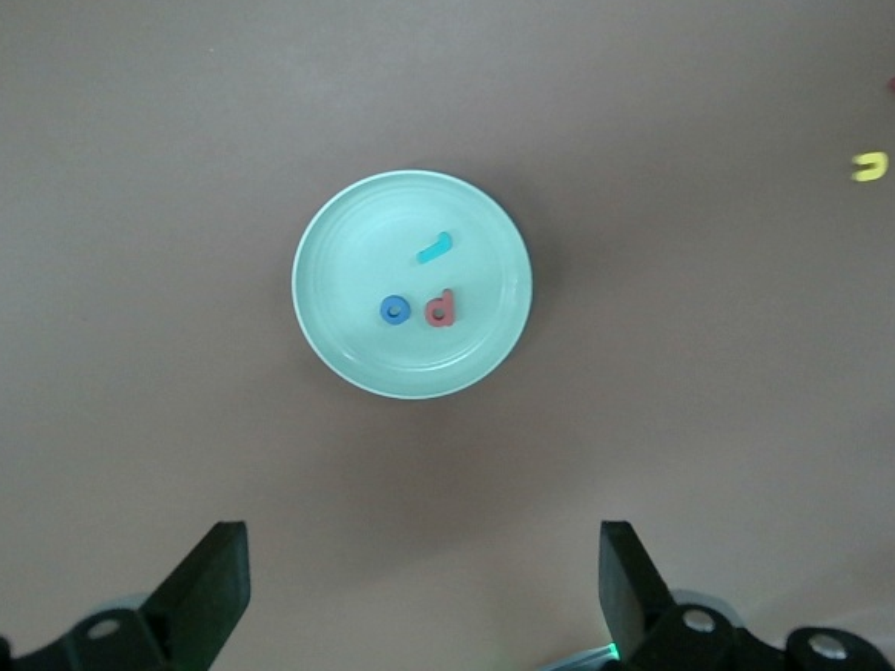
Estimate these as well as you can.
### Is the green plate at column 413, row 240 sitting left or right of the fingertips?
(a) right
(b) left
(b) left

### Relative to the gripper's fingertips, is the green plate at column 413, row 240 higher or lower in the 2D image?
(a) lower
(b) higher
(b) higher

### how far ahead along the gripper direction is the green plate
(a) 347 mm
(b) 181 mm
(a) 347 mm

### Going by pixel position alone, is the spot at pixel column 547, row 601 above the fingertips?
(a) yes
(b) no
(b) no

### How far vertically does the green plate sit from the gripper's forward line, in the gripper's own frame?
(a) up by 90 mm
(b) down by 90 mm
(a) up by 90 mm

